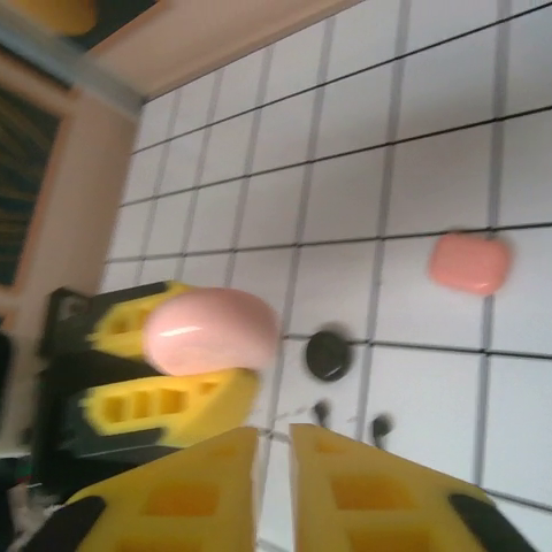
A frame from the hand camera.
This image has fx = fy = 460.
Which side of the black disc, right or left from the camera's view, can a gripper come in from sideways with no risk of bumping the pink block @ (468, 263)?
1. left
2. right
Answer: 1. left
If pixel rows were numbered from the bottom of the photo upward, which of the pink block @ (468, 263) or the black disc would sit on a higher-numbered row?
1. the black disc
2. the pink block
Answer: 2. the pink block
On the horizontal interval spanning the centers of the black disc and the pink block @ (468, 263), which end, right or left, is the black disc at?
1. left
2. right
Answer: 1. left
